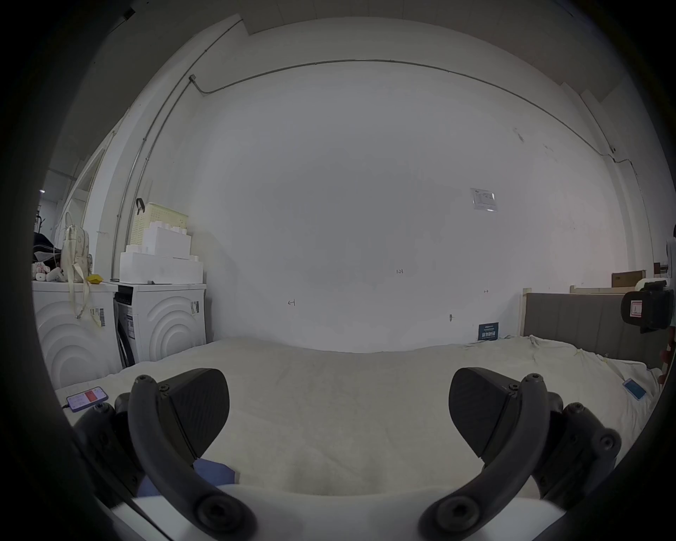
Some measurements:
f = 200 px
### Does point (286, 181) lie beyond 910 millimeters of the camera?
Yes.

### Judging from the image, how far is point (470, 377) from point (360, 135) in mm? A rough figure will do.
1513 millimeters.

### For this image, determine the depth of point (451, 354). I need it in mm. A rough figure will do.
887 millimeters.

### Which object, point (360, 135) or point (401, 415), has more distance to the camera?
Point (360, 135).

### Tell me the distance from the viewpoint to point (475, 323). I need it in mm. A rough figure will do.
1063 millimeters.

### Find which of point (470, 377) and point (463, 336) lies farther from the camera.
Point (463, 336).

